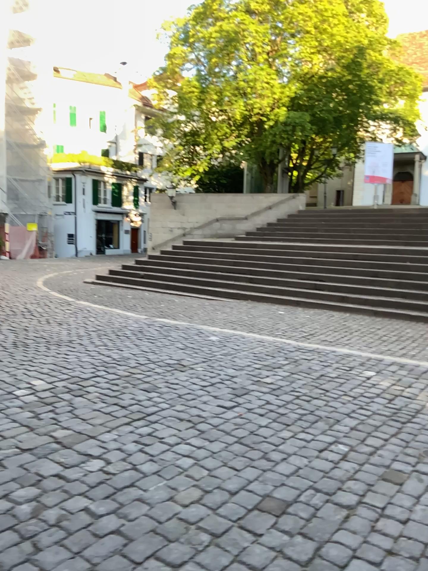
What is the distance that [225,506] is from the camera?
2285 mm

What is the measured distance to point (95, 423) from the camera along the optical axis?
3.28 meters

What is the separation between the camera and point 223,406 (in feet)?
12.3

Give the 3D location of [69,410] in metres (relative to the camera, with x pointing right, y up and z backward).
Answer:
(-1.07, -0.98, -3.54)

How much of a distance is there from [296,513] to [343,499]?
29 cm

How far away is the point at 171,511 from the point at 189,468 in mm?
434

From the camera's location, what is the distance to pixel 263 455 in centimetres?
288

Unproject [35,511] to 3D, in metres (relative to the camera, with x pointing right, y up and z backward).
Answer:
(-0.82, -1.06, -2.18)

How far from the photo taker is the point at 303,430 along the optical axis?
3305mm

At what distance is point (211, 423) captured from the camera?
11.0ft

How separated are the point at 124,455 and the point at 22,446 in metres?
0.64

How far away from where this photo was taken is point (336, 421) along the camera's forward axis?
3512mm

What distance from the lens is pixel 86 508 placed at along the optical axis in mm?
2215

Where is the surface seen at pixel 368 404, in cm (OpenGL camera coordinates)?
(130, -104, -397)

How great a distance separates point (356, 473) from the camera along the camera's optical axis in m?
2.69
